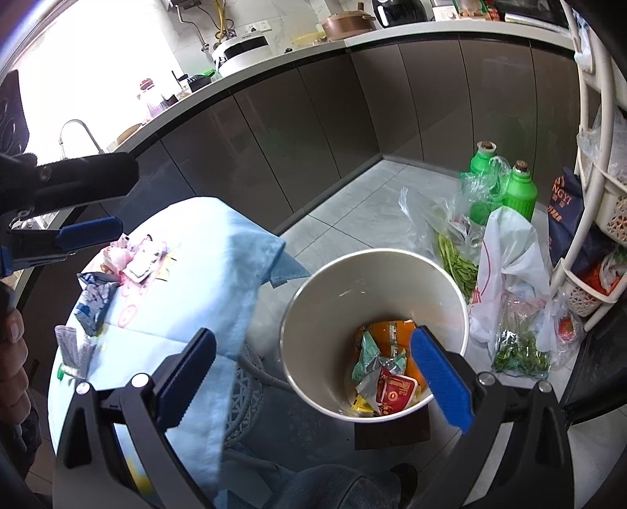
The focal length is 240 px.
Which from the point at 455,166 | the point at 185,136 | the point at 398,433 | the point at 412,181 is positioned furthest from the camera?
the point at 412,181

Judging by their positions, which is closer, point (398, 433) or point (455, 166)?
point (398, 433)

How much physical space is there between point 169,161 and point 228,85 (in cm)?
37.9

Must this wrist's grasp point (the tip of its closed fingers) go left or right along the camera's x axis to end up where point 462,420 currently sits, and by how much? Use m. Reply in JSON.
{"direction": "right", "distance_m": 0.048}

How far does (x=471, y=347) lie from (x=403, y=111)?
43.19 inches

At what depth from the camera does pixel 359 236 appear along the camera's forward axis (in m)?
1.014

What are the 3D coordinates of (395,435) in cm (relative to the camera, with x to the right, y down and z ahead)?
(13.8, 29.9, 31.3)

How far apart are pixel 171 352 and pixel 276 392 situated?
2.288 ft

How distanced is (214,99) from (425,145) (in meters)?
1.021

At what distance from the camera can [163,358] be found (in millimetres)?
157

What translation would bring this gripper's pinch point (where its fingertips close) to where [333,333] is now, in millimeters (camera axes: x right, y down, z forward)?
(27, 73, 221)

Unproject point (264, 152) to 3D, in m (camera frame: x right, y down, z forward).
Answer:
(-0.218, -0.470, 0.960)

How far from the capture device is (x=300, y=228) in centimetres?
119.1

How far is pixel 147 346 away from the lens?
17.4 cm

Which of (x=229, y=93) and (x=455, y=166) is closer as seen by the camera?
(x=229, y=93)

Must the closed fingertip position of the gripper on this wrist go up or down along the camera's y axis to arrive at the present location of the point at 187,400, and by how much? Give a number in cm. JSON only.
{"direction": "down", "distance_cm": 1.9}

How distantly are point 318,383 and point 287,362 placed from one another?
0.260 ft

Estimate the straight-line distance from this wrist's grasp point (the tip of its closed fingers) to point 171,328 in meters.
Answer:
0.136

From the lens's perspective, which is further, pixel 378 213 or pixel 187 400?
pixel 378 213

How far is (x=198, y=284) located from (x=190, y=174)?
2.641 feet

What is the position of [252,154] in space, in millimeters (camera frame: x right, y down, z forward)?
(-264, -452, 931)

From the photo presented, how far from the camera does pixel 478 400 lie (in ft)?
0.185

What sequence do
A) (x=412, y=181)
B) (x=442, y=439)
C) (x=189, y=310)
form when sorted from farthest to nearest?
(x=412, y=181) > (x=442, y=439) > (x=189, y=310)

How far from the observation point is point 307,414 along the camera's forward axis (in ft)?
2.174

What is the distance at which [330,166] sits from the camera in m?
1.196

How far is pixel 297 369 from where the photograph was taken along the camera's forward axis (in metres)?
0.241

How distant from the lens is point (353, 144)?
1.218 meters
